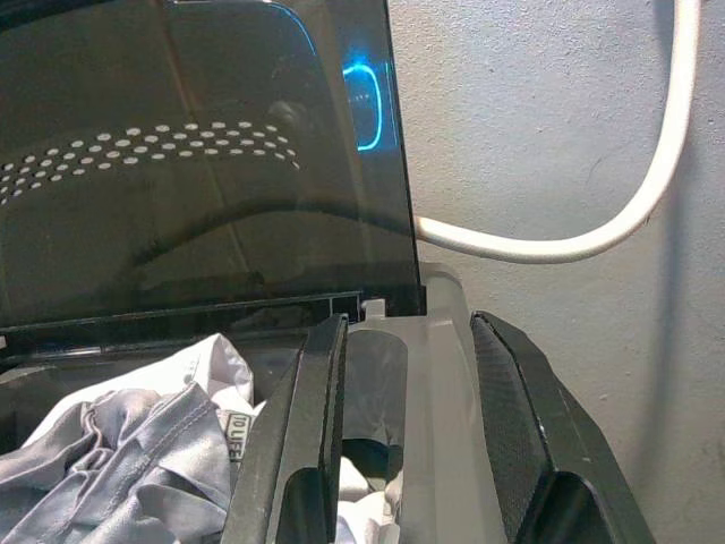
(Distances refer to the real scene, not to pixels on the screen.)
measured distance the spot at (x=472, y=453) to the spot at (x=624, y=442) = 54.2 centimeters
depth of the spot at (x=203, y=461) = 22.5 centimeters
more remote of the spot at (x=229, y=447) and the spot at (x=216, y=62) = the spot at (x=216, y=62)
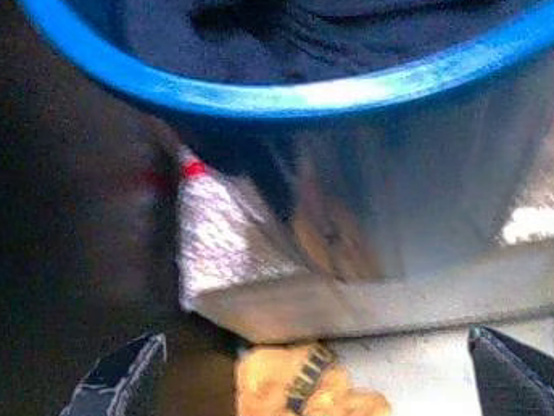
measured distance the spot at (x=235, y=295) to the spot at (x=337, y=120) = 36.9 centimeters
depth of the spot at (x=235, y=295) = 56.6 centimeters
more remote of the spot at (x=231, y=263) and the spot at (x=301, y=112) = the spot at (x=231, y=263)
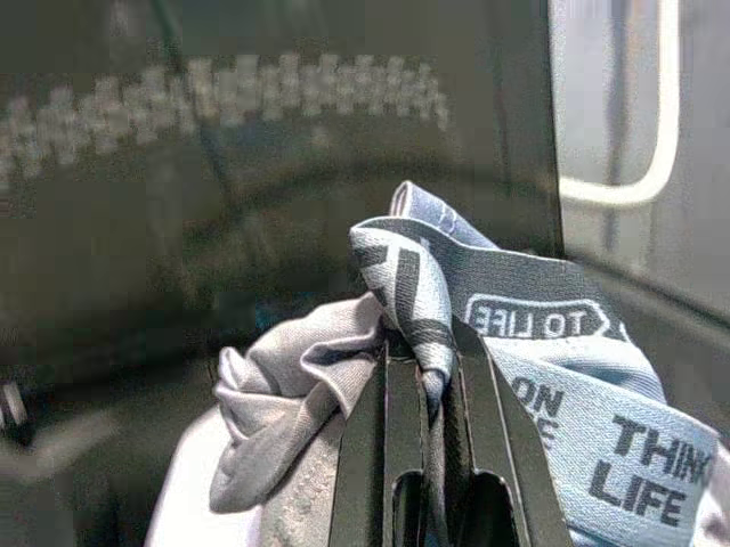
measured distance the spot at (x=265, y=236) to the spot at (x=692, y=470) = 26.3 centimeters
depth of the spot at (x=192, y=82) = 26.8 centimeters
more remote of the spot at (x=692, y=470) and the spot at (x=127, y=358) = the spot at (x=127, y=358)
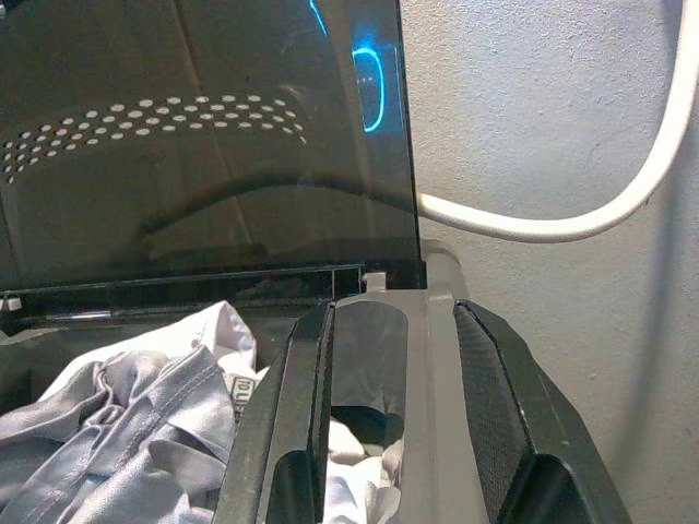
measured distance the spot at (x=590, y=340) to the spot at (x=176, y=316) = 49.4 centimeters
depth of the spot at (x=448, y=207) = 32.8 centimeters
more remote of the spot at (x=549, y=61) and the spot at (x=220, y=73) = the spot at (x=549, y=61)
